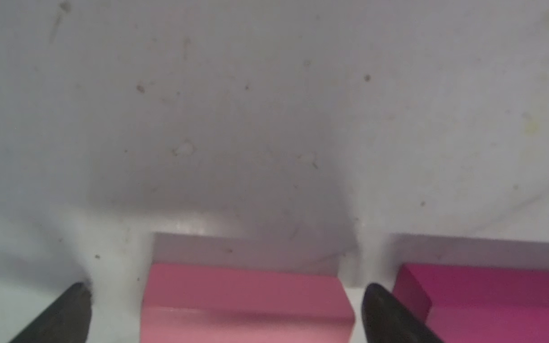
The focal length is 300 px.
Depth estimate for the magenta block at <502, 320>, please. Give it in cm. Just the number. 10.5
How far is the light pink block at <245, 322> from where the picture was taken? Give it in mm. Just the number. 89
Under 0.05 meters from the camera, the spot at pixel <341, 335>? no
